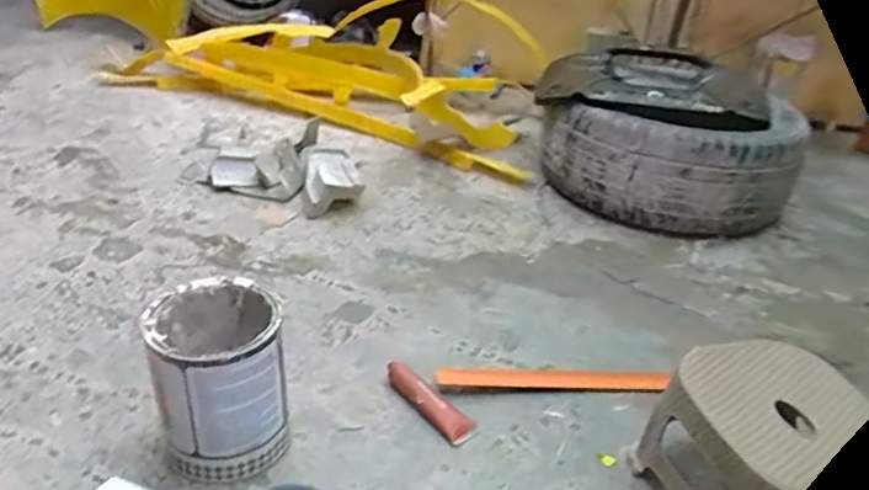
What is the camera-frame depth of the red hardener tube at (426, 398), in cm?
103.5
